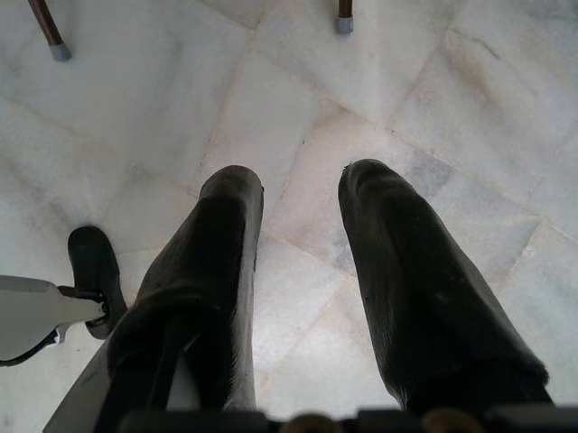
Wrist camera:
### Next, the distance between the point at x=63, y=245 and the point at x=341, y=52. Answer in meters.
Best guess: 0.599 meters.

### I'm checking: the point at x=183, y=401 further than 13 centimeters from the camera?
Nope.

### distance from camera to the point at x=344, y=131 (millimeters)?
Close to 647 millimeters.

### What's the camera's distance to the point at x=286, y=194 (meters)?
0.650 meters from the camera.

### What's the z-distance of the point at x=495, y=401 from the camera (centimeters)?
Somewhere near 6.6 centimeters.

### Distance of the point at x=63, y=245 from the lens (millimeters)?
644 millimeters from the camera.

